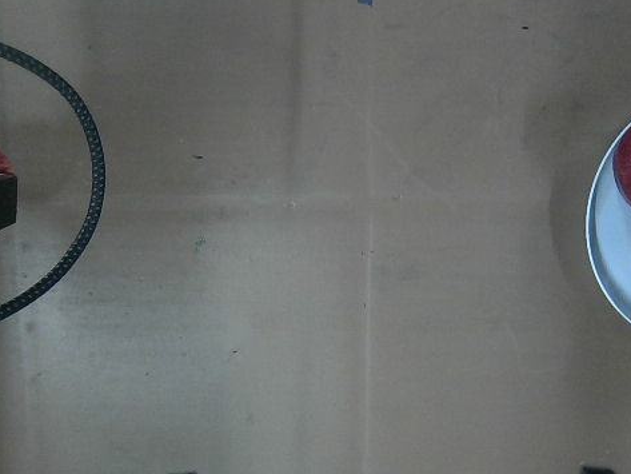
How far does the camera sit from the surface at column 286, row 64?
Answer: about 42.9 cm
Tell me the distance from the viewpoint to the surface at column 451, row 19.
Answer: about 42.1 cm
How much distance separates the camera from the surface at column 254, row 220?
Answer: about 44.1 cm
